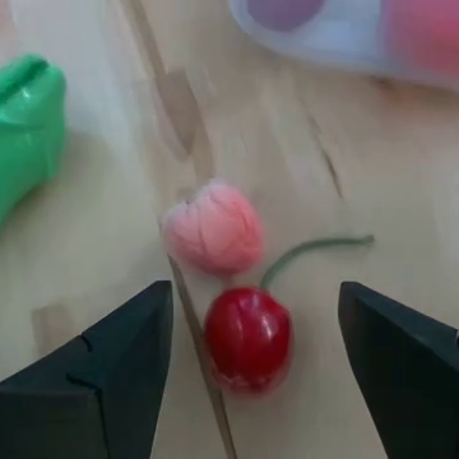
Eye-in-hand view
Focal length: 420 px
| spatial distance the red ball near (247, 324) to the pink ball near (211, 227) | 3 cm |
